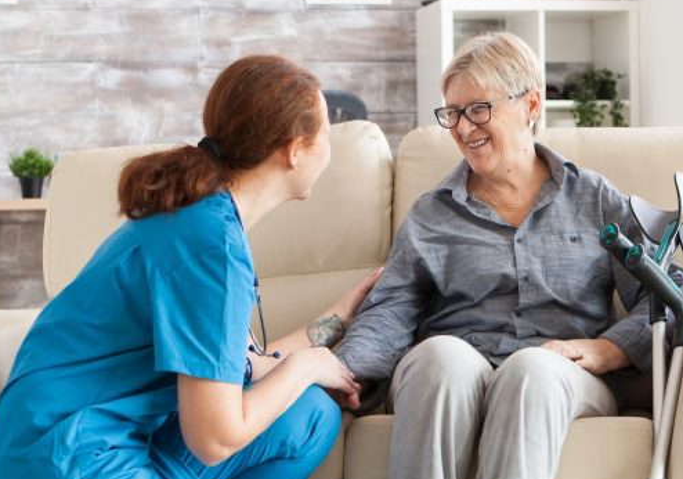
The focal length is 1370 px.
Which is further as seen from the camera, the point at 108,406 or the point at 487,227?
the point at 487,227

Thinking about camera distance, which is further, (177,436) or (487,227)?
(487,227)

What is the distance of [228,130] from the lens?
211 centimetres

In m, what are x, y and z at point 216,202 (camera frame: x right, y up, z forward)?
(-0.19, 0.05, 2.06)

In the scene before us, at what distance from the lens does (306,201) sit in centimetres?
301

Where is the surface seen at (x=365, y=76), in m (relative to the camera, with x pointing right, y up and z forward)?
(0.10, 0.69, 5.89)

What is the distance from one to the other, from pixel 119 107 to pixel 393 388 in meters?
3.59

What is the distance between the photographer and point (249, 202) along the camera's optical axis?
214cm

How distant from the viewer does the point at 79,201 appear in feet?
9.75

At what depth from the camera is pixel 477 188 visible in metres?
2.72

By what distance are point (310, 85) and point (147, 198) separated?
12.0 inches

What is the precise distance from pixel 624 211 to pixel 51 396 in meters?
1.15

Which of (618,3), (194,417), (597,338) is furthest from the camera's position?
(618,3)

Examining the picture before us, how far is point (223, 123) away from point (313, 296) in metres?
0.91

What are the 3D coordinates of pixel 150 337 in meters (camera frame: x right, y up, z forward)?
(-0.29, -0.15, 2.06)

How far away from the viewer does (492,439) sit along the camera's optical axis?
2183 millimetres

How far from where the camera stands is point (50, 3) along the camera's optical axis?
5.70m

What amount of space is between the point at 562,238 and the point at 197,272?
2.86 ft

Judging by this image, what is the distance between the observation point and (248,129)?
6.87ft

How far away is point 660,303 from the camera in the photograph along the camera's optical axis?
2312 millimetres

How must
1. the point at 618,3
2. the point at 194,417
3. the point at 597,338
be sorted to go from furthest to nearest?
the point at 618,3 → the point at 597,338 → the point at 194,417

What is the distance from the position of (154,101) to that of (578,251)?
136 inches

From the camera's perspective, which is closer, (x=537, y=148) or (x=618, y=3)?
(x=537, y=148)
